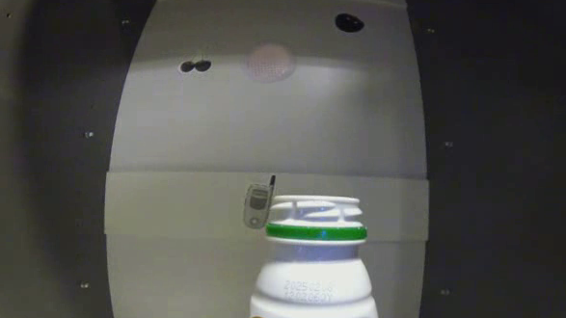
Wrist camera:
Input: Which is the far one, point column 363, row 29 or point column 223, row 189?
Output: point column 363, row 29
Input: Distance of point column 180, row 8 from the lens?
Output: ~0.37 m
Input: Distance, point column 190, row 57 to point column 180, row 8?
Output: ~0.11 m
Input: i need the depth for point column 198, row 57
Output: ~0.34 m
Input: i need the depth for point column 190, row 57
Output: ~0.34 m
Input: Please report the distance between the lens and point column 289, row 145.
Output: ~0.32 m
